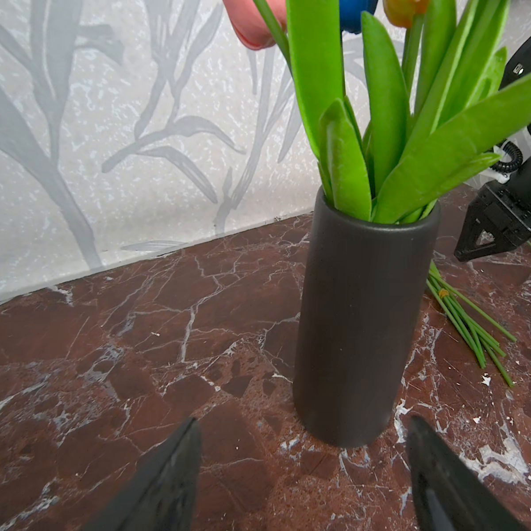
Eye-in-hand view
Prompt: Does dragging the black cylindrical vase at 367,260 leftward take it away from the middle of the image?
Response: no

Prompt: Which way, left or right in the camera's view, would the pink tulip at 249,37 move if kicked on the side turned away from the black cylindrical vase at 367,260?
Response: right

